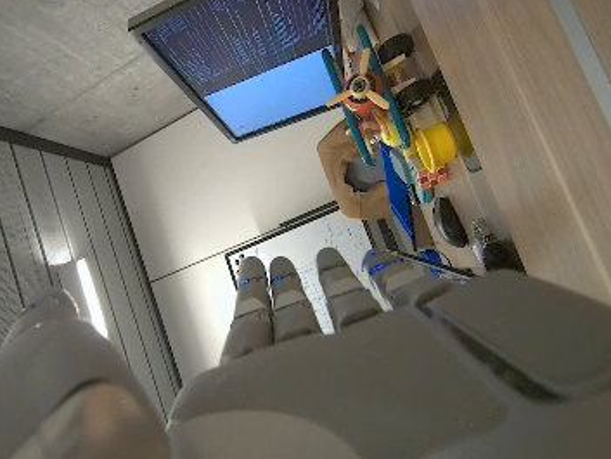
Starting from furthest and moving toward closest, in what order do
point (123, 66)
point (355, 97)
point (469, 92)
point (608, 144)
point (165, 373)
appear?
point (165, 373) → point (123, 66) → point (355, 97) → point (469, 92) → point (608, 144)

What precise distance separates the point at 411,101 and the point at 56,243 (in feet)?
5.79

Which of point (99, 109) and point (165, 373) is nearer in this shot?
point (99, 109)

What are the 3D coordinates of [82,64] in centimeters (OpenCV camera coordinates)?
(-99.6, -68.3, 154.5)

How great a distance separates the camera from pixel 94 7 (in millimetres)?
1315

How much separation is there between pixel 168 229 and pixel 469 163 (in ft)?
6.83

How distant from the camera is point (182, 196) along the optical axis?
2.45m

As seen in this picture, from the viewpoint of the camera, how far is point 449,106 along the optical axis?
2.451 ft

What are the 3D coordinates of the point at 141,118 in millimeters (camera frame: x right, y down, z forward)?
(-1036, -645, 2252)

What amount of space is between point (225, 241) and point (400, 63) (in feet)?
5.86

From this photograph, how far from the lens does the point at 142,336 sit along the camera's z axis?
217.9 cm

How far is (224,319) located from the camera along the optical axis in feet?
7.88

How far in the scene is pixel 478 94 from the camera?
1.688 feet

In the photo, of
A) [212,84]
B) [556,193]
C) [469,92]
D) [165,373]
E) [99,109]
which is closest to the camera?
[556,193]

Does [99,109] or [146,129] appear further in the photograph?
[146,129]

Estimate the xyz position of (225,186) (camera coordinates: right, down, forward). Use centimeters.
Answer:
(-52.7, -25.7, 242.8)

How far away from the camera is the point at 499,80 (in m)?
0.46

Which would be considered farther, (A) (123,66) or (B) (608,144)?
(A) (123,66)

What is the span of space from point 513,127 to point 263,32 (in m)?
0.53

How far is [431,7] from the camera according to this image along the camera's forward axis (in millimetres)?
542

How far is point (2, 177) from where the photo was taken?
1.53m

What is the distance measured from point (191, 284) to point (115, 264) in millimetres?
515

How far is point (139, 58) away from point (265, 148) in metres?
0.92
